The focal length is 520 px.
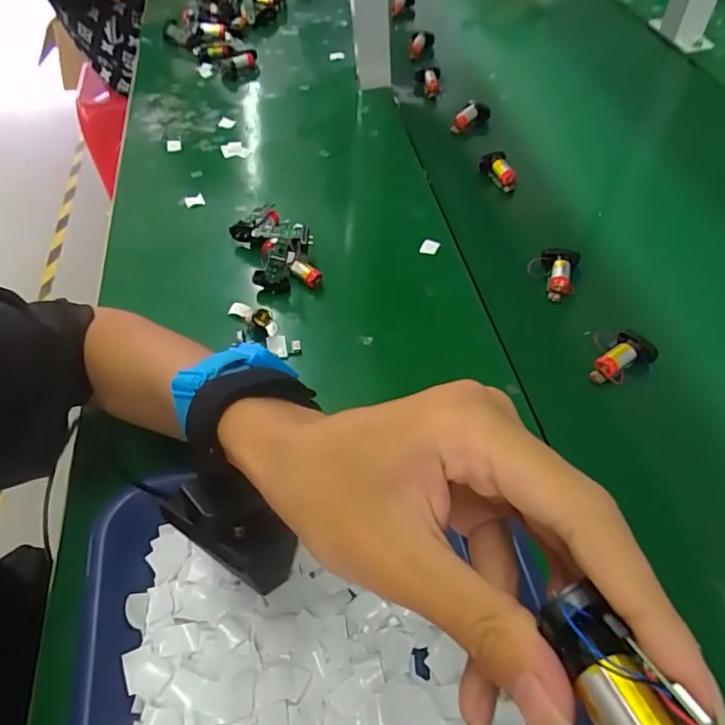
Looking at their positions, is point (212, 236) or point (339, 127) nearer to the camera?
point (212, 236)

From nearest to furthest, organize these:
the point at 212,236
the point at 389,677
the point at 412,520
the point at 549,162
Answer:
the point at 412,520
the point at 389,677
the point at 212,236
the point at 549,162

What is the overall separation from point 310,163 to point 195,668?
50.2 cm

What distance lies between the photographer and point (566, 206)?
878 mm

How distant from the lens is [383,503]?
15.3cm

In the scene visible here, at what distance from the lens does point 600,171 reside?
0.823 meters

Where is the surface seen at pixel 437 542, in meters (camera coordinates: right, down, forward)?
(0.022, 0.053, 0.151)

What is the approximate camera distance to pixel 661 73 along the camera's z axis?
2.365 ft

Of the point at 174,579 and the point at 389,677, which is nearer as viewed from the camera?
the point at 389,677

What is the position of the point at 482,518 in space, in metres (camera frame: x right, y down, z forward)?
(0.041, 0.053, 0.175)

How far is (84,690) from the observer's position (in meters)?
0.272

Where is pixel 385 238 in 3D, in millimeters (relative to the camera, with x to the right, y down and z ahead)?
(24, -126, 525)

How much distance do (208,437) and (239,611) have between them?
0.139 m

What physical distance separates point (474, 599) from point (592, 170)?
852 millimetres

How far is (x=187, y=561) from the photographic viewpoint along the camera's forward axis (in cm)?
31.9

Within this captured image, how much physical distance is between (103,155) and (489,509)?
147.0 centimetres

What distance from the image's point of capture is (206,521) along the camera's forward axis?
0.764 feet

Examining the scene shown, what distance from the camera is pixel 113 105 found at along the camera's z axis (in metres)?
1.231

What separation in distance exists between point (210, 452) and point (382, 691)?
0.166 m

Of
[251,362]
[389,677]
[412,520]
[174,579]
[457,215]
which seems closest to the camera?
[412,520]

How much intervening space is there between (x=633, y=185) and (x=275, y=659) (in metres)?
0.852

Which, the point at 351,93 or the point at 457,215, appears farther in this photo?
the point at 457,215

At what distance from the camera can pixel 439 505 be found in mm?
153
